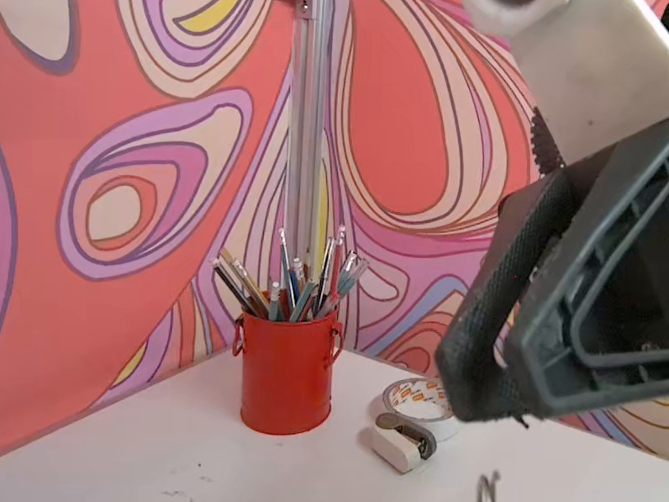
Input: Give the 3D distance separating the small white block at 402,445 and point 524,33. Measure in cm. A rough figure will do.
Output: 46 centimeters.
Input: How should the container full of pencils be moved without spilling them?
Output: Keep it upright and move it slowly with a firm grip on its sides.
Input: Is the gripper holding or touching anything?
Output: No, the gripper doesn't appear to be holding or touching anything.
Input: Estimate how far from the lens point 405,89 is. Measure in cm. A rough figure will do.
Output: 76 centimeters.
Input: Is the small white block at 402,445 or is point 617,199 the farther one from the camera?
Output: The small white block at 402,445.
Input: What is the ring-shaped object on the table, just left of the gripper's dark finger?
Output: A roll of tape
